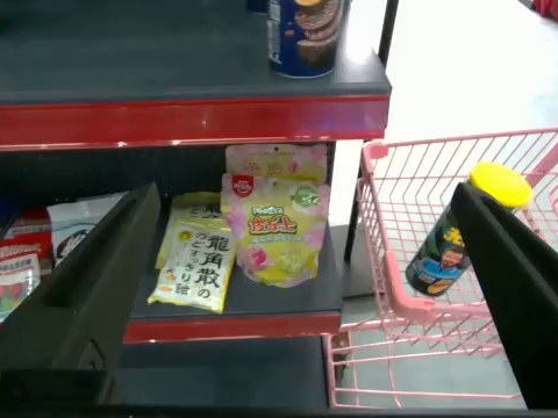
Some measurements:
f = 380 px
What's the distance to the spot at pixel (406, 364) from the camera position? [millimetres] 1040 mm
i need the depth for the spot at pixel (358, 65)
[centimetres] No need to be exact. 37 cm
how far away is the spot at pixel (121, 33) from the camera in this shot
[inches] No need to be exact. 18 in
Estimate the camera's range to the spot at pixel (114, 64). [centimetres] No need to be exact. 39 cm
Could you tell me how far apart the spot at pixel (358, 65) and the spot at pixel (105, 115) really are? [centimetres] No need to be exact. 24 cm
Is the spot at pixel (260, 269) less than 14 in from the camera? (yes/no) no
